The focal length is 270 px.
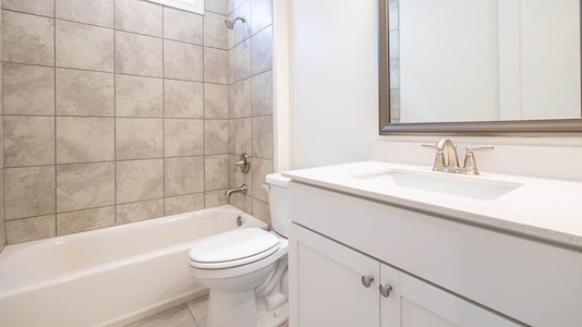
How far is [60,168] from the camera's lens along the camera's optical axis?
1778 mm

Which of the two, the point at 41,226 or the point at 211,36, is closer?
the point at 41,226

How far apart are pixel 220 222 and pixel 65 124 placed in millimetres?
1225

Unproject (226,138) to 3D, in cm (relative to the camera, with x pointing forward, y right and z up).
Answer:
(237, -57, 22)

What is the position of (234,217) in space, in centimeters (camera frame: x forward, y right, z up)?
(220, -45, -44)

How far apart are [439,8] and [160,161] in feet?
6.61

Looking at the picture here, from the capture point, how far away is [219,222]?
2215 mm

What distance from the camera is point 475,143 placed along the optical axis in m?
0.95

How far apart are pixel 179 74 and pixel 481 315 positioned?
2268 mm

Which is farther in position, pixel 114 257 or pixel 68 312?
pixel 114 257

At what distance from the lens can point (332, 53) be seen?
4.82 feet

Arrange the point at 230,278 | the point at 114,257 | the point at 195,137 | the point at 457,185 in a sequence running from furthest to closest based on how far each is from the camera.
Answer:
the point at 195,137 > the point at 114,257 > the point at 230,278 > the point at 457,185

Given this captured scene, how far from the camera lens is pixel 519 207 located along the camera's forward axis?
504 millimetres

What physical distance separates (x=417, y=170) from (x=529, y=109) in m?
0.39

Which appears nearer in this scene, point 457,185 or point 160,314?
point 457,185

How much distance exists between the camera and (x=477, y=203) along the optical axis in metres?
0.53

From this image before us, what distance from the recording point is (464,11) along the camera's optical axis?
0.99 m

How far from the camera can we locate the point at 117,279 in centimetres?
143

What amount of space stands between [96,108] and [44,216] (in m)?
0.75

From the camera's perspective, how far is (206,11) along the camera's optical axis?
2216mm

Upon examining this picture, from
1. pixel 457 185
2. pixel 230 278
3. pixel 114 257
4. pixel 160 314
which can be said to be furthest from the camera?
pixel 114 257

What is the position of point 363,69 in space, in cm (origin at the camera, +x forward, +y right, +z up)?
(134, 37, 48)

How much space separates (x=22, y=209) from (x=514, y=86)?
8.43 feet
